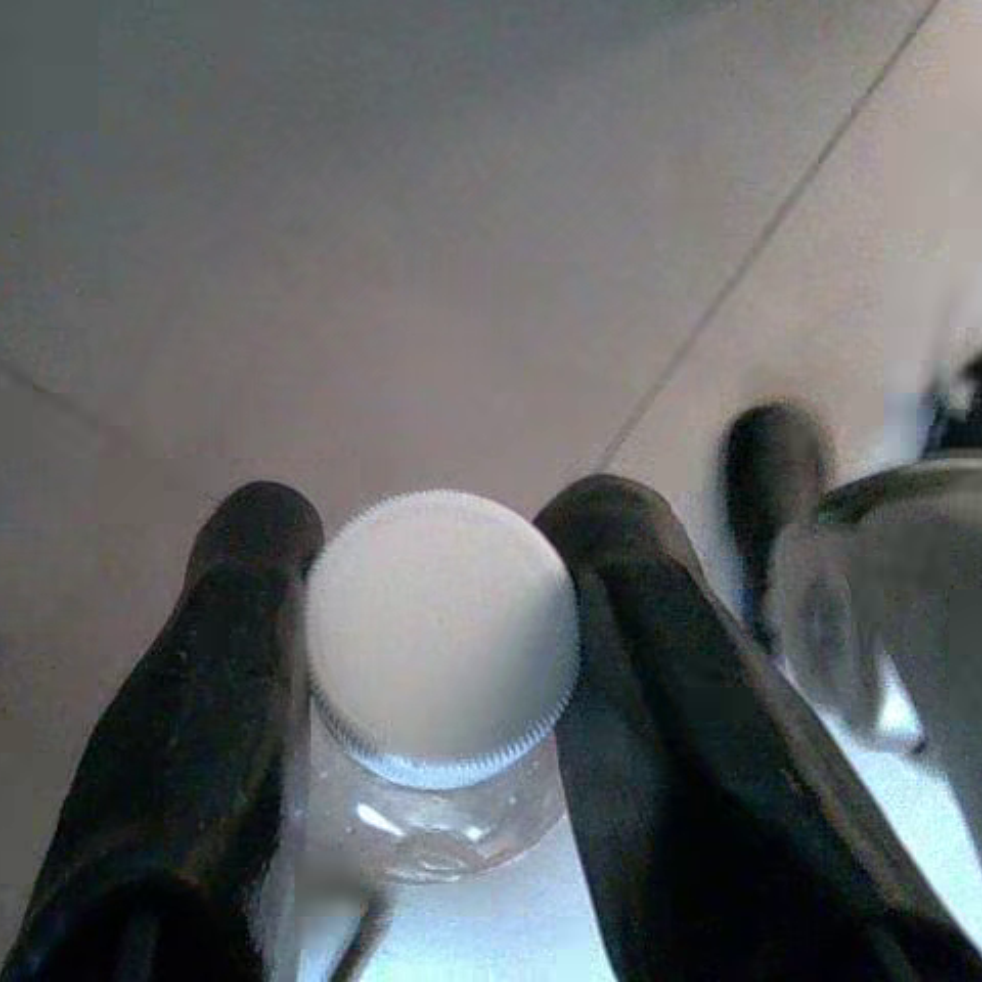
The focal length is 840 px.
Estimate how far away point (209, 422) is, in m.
0.649
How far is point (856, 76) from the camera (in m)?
0.532
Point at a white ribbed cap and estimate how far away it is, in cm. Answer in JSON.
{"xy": [438, 598], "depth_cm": 8.2}
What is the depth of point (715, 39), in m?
0.540
